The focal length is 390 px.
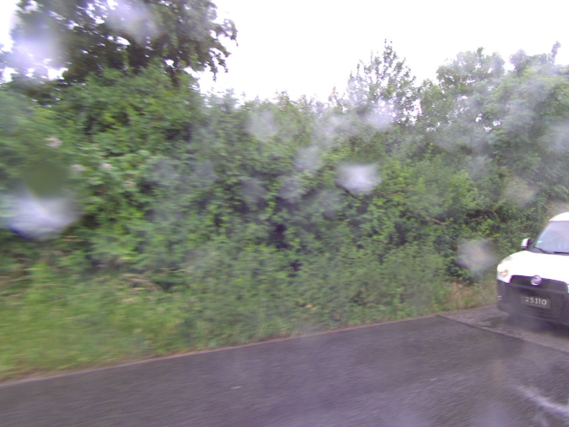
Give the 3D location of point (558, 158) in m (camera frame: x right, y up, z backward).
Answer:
(8.41, 1.64, -11.35)

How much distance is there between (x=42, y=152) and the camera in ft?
18.1

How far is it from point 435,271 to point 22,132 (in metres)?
6.56

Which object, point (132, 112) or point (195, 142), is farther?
point (132, 112)

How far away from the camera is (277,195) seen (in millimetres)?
6256

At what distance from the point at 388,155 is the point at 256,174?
127 inches

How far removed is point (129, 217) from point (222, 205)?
1253 millimetres

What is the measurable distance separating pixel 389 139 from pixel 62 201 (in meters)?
7.73

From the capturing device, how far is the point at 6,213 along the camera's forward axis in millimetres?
4952

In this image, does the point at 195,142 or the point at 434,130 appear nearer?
the point at 195,142

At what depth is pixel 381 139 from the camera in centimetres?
939

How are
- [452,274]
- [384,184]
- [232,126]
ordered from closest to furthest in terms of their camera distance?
[232,126], [384,184], [452,274]

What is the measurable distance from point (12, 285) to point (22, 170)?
139 cm

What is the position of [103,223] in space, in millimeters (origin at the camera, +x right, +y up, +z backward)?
(-2345, -130, -5370)

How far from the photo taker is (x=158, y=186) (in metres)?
5.81

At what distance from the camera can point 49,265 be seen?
5196 millimetres

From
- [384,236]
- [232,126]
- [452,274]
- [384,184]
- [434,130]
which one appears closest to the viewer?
[384,236]

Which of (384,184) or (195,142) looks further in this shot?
(384,184)

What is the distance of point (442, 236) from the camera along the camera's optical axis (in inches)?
309

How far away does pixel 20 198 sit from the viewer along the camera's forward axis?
516 centimetres

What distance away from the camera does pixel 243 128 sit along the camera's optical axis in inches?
261

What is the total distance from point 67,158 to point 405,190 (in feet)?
17.6

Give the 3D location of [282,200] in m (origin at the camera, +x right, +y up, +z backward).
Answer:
(-0.02, 0.20, -6.33)
